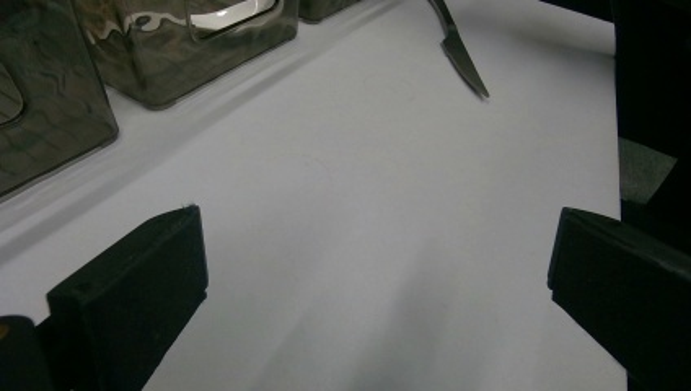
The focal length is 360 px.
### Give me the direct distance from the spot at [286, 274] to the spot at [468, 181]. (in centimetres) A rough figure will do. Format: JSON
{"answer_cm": 12}

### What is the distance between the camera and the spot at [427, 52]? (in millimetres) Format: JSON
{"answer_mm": 320}

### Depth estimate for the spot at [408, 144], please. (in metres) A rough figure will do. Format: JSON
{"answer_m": 0.23}

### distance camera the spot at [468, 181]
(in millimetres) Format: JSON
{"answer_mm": 214}

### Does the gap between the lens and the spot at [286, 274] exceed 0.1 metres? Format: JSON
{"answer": true}

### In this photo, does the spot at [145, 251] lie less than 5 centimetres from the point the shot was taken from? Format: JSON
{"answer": false}

